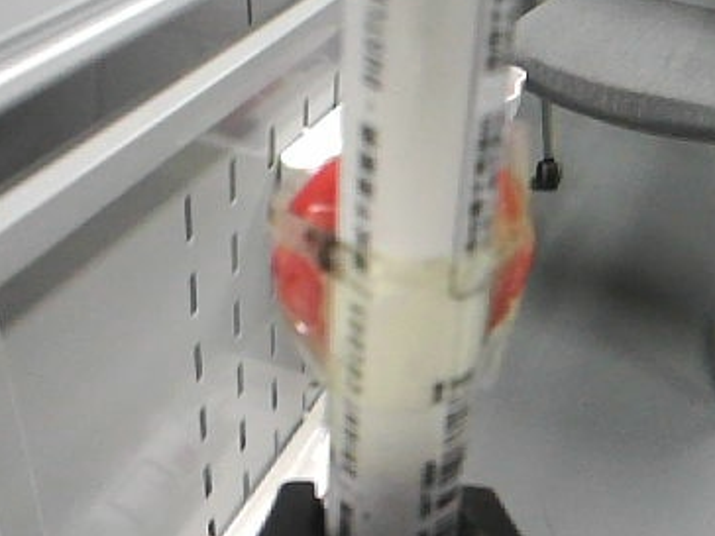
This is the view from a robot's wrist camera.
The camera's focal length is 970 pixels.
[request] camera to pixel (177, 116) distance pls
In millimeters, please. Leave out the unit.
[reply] 394
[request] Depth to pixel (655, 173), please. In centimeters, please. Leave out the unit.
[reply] 203
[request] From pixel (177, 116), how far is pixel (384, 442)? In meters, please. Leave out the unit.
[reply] 0.31
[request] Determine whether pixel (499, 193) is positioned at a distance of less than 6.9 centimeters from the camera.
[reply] No
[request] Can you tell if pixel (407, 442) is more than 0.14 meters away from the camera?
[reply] No
